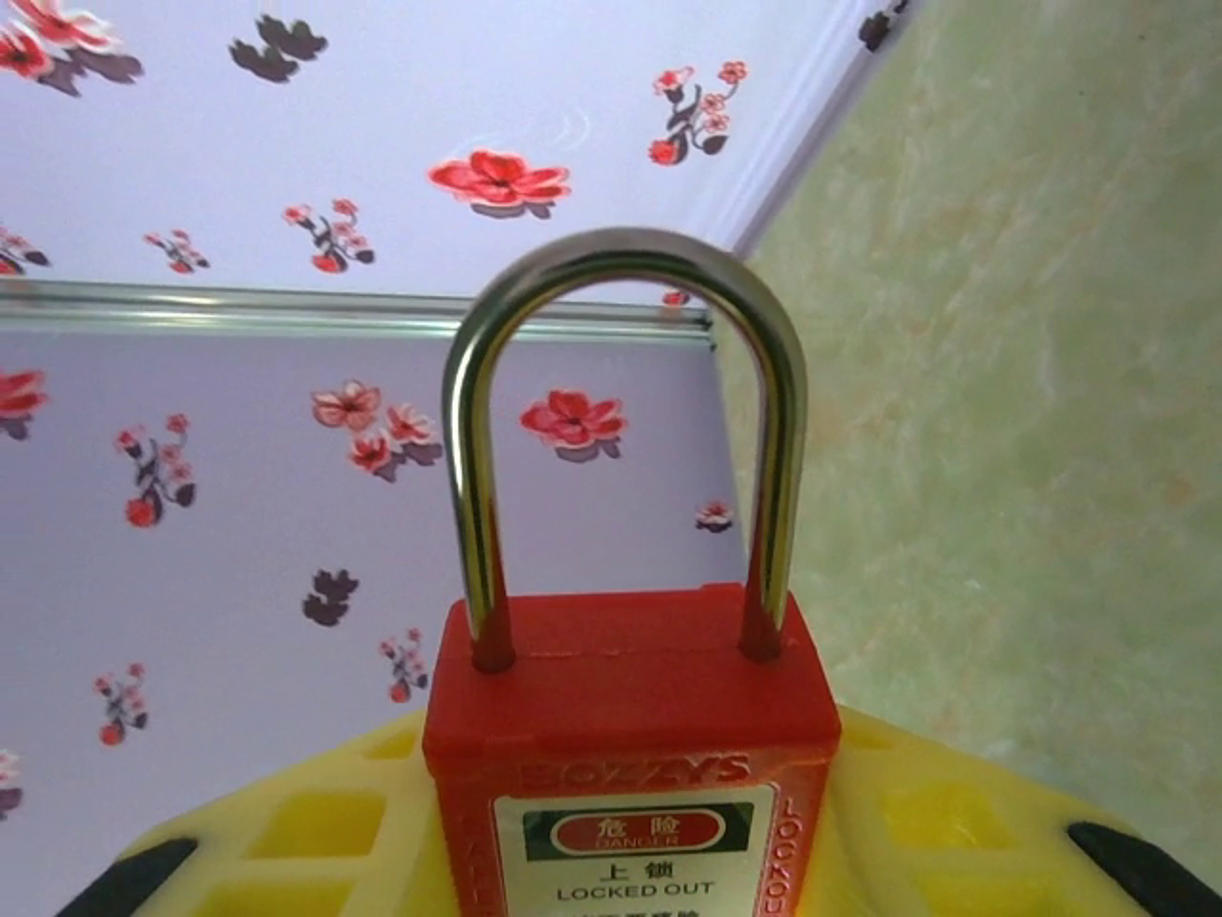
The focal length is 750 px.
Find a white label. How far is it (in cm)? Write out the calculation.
Position in the image: (676, 854)
Endpoints: (503, 862), (766, 850)
Apparent size = √((766 - 503)² + (862 - 850)²) = 263 px
Real size ≈ 2.8 cm
Distance = focal length × real size / apparent size = 750 × 2.8 / 263 = 8.0 cm
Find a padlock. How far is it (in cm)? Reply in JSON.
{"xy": [631, 763], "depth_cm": 7.2}
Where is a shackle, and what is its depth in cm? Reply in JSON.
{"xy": [600, 256], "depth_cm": 6.7}
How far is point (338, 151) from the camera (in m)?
0.595
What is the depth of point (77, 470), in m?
0.705
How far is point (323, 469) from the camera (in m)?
0.757
